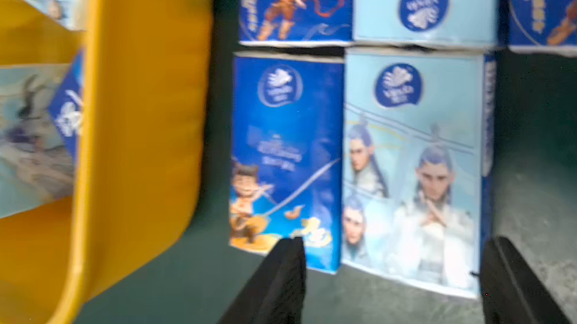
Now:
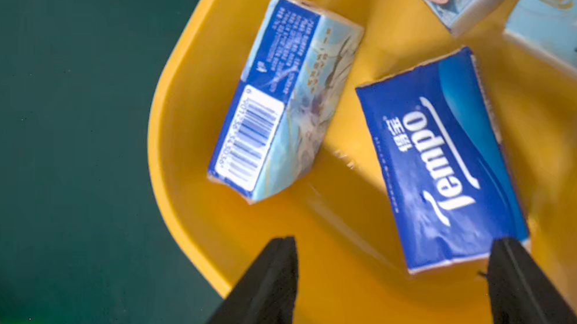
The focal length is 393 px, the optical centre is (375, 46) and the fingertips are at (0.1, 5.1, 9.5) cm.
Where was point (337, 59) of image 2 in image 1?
[27, 95]
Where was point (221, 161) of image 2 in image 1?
out of view
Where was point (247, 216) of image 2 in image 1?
out of view
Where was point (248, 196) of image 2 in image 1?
out of view
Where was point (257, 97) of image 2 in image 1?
out of view
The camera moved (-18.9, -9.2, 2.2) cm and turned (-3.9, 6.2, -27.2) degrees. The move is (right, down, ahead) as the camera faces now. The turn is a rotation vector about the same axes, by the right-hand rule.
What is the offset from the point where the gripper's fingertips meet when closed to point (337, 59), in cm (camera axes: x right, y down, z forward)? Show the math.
Match in image 1: (27, 95)
Lens distortion: small
Corrected for the turn = (27, 95) rotated by (3.9, -6.2, 27.2) degrees = (-34, -122)
Disparity in x = -34 − 337 = -371 px
Pixels from centre = -34 − 375 = -409 px
Depth = (focal length × move right − pixels from centre × move ahead) / disparity = (393 × (-18.9) − (-409) × 2.2) / (-371) = (-7427.7 − (-899.8)) / (-371) = -6527.9 / (-371) = 17.6 cm
Right of the camera = (x − centre x) × depth / focal length = (337 − 375) × 17.6 / 393 = -1.7 cm
Down from the camera = (y − centre y) × depth / focal length = (59 − 46) × 17.6 / 393 = 0.6 cm
Offset = (right, down, depth) − fingertips = (-1.7, 0.6, 17.6) − (0.1, 5.1, 9.5) = (-1.8, -4.5, 8.1) cm
Between the fingers? no
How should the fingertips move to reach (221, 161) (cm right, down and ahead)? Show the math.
Match in image 1: out of view, so can't triangulate
Depth by eye ≈ 15.8 cm
Right of the camera ≈ -6.2 cm
Down from the camera ≈ 4.3 cm
Offset = (right, down, depth) − fingertips = (-6.2, 4.3, 15.8) − (0.1, 5.1, 9.5) = (-6.3, -0.8, 6.3) cm
Between the fingers? no
